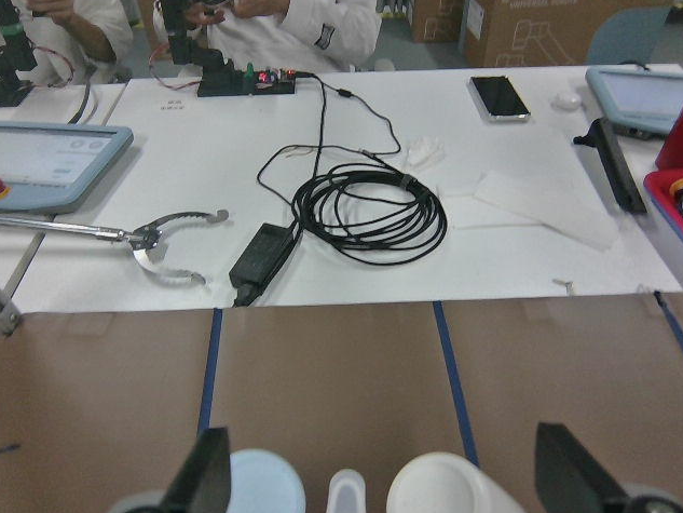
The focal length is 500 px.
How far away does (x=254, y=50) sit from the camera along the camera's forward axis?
1195 mm

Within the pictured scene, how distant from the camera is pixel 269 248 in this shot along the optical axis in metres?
0.673

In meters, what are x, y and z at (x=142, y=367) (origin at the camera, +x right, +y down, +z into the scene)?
(-0.197, 0.110, 0.499)

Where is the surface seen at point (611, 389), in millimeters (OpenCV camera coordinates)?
(255, 126, 473)

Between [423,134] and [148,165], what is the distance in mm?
484

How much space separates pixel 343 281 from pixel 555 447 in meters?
0.542

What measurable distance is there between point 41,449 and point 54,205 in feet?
1.375

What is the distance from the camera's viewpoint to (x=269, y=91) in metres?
1.015

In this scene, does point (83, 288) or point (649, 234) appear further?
point (649, 234)

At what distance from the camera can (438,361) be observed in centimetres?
49.8

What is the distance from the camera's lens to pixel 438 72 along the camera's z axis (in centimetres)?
106.7

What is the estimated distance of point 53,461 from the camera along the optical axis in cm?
43.7

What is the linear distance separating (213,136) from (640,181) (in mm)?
725

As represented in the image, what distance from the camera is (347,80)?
1054 mm

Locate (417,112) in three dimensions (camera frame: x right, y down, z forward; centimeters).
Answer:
(14.4, -27.4, 95.6)

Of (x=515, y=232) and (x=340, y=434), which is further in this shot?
(x=515, y=232)

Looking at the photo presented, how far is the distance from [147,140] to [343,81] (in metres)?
0.416

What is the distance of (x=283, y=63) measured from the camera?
121.5 centimetres

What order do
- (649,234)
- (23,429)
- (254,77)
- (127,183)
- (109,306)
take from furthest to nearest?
(254,77)
(127,183)
(649,234)
(109,306)
(23,429)

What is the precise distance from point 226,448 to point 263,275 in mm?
509

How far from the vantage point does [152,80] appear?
3.516 feet

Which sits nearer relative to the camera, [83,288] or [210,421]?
[210,421]

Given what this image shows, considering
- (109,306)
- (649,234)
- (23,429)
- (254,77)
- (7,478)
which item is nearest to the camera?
(7,478)
